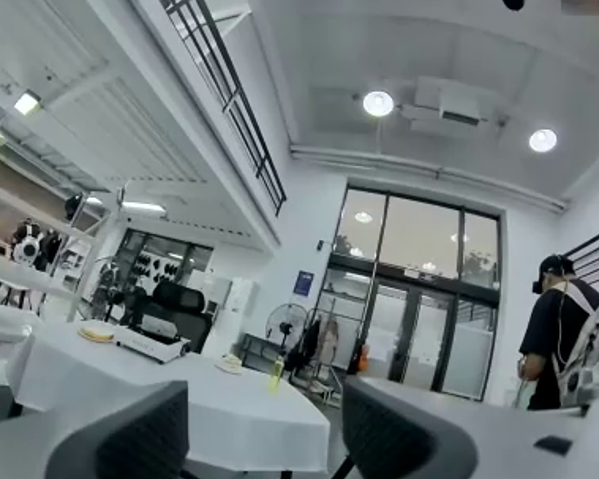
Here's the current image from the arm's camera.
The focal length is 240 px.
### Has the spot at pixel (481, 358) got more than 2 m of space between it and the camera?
yes

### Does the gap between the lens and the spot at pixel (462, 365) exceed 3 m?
yes

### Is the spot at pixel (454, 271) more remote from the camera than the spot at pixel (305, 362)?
yes

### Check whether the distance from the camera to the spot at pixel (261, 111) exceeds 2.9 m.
yes

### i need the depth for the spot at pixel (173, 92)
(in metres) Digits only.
1.7

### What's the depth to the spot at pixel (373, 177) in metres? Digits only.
5.0

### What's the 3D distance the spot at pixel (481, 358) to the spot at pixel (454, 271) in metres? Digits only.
1.7

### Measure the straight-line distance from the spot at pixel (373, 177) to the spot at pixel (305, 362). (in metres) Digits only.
3.9

